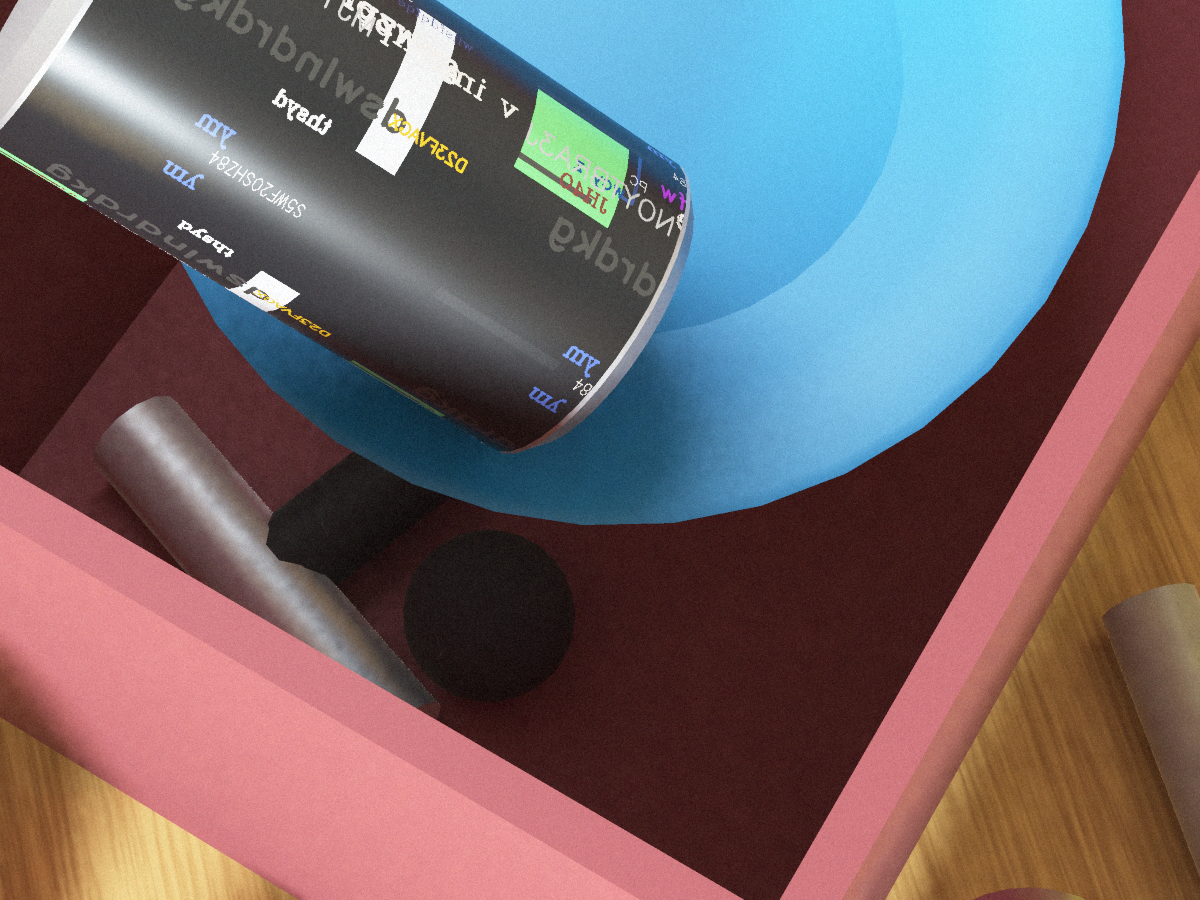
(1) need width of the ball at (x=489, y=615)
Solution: 1.7 inches wide.
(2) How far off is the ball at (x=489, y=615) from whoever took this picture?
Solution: About 23.0 inches from the camera.
